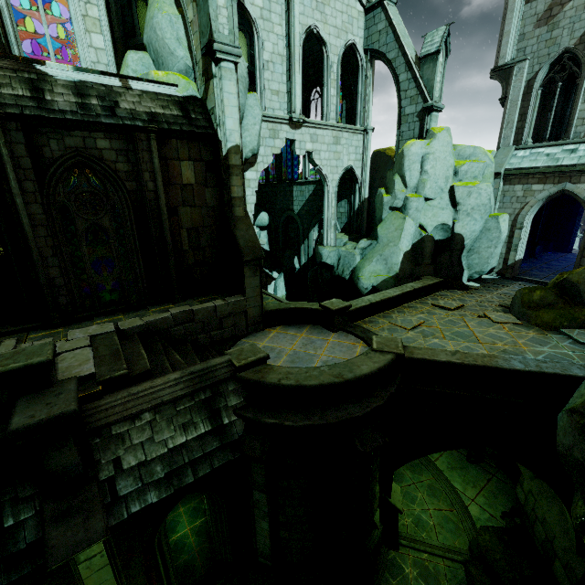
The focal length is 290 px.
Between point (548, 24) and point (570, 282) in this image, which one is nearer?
point (570, 282)

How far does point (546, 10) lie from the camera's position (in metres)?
15.1

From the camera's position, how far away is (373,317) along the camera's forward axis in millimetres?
12867

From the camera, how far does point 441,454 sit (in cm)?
1491

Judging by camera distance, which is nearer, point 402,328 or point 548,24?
point 402,328

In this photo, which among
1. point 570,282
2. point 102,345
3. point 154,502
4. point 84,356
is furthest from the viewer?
point 570,282

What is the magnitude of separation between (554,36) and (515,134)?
4475mm

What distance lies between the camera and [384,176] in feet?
64.4

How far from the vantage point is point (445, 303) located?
14.0m

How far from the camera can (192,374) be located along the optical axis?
7250 millimetres

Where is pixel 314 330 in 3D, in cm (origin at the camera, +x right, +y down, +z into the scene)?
(91, 154, 1188)

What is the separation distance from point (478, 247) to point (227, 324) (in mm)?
14564

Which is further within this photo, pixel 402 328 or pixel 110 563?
pixel 402 328

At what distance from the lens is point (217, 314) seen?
1047cm

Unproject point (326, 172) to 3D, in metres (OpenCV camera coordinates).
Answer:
(2.13, -7.47, 18.19)

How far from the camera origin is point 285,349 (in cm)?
1047

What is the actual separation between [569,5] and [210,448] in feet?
81.2

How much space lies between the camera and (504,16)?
53.6ft

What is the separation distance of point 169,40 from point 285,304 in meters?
10.9

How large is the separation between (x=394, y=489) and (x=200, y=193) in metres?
13.2

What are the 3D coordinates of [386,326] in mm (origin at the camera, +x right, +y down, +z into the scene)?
(3851, 1409, 12023)

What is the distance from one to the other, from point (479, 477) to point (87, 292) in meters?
20.5

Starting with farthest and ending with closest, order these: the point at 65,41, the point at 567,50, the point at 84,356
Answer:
the point at 65,41 → the point at 567,50 → the point at 84,356
